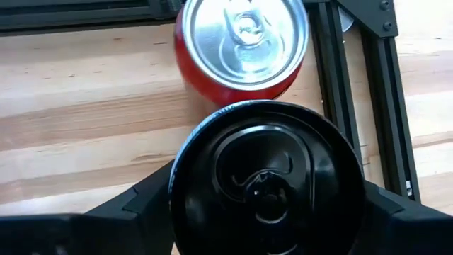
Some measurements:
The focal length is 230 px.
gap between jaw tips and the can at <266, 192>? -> 40 millimeters.
